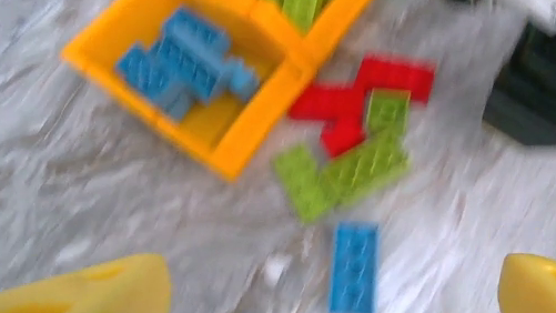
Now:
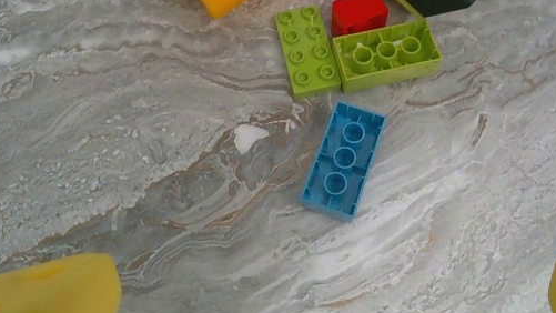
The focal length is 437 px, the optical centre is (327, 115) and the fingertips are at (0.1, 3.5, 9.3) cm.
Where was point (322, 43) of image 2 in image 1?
[314, 173]
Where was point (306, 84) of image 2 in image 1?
[310, 210]
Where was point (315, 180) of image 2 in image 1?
[336, 293]
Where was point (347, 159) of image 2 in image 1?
[357, 270]
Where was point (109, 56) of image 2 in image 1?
[150, 229]
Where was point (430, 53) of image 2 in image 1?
[401, 156]
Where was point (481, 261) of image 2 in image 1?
out of view
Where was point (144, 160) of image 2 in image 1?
[201, 309]
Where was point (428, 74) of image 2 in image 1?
[407, 172]
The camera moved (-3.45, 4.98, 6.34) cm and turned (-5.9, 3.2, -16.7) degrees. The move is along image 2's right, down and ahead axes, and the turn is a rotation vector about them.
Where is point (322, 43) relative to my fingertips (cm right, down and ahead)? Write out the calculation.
Same point in image 1: (314, 173)
Lens distortion: small
Without the rotation = (314, 173) rotated by (5.9, -3.2, 16.7) degrees = (280, 119)
Disparity in y = 119 - 43 = 76 px
Pixels from centre = 119 - 115 = 4 px
Depth = (focal length * move down - pixels from centre * move ahead) / disparity = (437 * 4.98 - 4 * 6.34) / 76 = (2176.26 - 25.36) / 76 = 2150.9 / 76 = 28.3 cm
Right of the camera = (x - centre x) * depth / focal length = (322 - 327) * 28.3 / 437 = -0.3 cm
Down from the camera = (y - centre y) * depth / focal length = (43 - 115) * 28.3 / 437 = -4.7 cm
Offset = (right, down, depth) - fingertips = (-0.3, -4.7, 28.3) - (0.1, 3.5, 9.3) = (-0.4, -8.2, 19.0) cm
Would the fingertips close on that exact spot? no
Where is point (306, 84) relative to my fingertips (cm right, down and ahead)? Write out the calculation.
Same point in image 1: (310, 210)
Lens distortion: small
Without the rotation = (310, 210) rotated by (5.9, -3.2, 16.7) degrees = (266, 152)
Disparity in y = 152 - 84 = 68 px
Pixels from centre = 152 - 115 = 37 px
Depth = (focal length * move down - pixels from centre * move ahead) / disparity = (437 * 4.98 - 37 * 6.34) / 68 = (2176.26 - 234.58) / 68 = 1941.68 / 68 = 28.6 cm
Right of the camera = (x - centre x) * depth / focal length = (306 - 327) * 28.6 / 437 = -1.4 cm
Down from the camera = (y - centre y) * depth / focal length = (84 - 115) * 28.6 / 437 = -2.0 cm
Offset = (right, down, depth) - fingertips = (-1.4, -2.0, 28.6) - (0.1, 3.5, 9.3) = (-1.5, -5.5, 19.3) cm
Would the fingertips close on that exact spot? no
